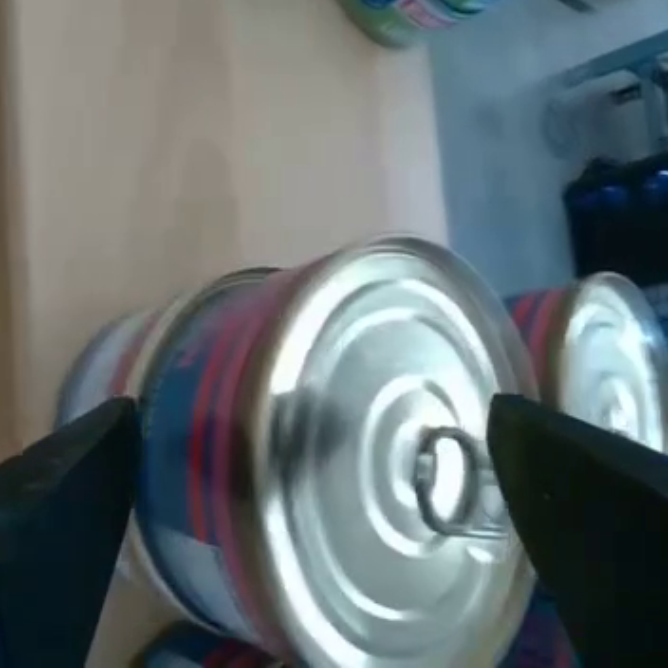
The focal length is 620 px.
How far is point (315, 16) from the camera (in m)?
0.249
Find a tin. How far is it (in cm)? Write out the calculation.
Pixel: (384, 16)
Opposite edges: (348, 16), (465, 16)
Span in pixels = 465 - 348 = 117 px
Real span ≈ 4.9 cm
Depth = focal length × real span / span in pixels = 620 × 4.9 / 117 = 26.0 cm
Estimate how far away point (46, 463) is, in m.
0.078
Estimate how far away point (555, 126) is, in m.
2.561
